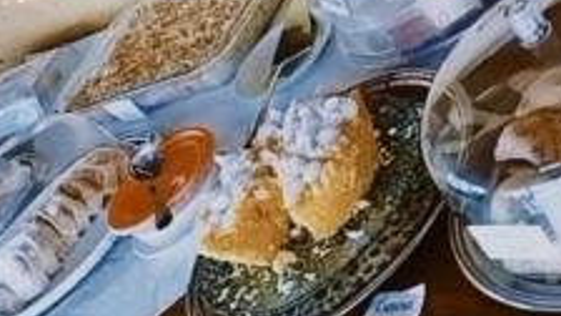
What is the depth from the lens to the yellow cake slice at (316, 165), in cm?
135.0
